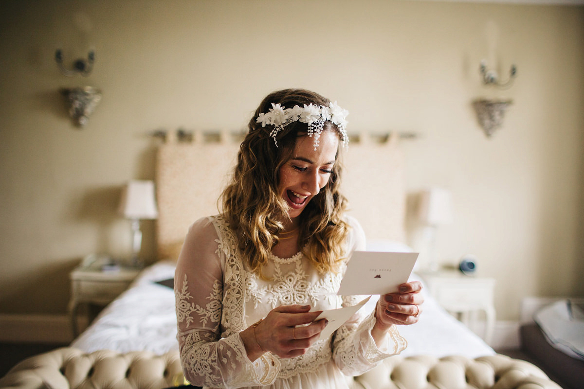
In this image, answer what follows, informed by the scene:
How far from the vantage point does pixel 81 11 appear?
2895 mm

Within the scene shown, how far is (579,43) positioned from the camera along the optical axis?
308cm

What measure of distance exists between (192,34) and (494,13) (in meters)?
2.53

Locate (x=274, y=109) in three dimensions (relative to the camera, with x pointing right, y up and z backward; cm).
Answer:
(-5, 23, -99)

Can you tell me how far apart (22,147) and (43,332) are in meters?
1.56

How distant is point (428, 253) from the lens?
123 inches

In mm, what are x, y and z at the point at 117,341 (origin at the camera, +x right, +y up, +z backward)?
(-816, -689, -1686)

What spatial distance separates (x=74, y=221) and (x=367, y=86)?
2.71m

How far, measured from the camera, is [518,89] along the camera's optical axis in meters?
3.09

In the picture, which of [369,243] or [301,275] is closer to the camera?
[301,275]

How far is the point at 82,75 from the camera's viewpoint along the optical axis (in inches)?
115

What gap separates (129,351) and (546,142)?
137 inches

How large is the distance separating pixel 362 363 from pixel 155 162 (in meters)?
2.51

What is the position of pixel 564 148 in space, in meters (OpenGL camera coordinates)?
(2.35, 0.40, -3.12)

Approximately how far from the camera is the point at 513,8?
9.98ft

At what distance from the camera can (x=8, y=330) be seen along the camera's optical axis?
9.92ft

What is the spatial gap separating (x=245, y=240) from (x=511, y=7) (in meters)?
3.31

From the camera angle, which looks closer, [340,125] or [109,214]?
[340,125]

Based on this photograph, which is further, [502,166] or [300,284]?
[502,166]

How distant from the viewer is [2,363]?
8.48 ft

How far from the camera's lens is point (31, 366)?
1.20 meters
